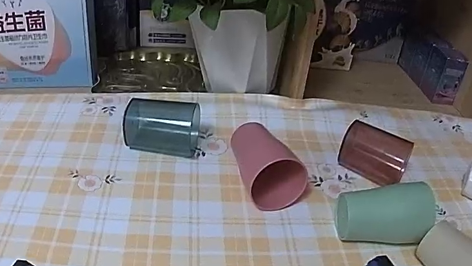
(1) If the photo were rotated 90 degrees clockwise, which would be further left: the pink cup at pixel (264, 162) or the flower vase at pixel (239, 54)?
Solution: the pink cup
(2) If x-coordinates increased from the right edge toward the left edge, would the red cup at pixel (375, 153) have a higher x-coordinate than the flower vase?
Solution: no
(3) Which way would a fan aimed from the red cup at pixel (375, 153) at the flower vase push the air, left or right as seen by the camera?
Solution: left
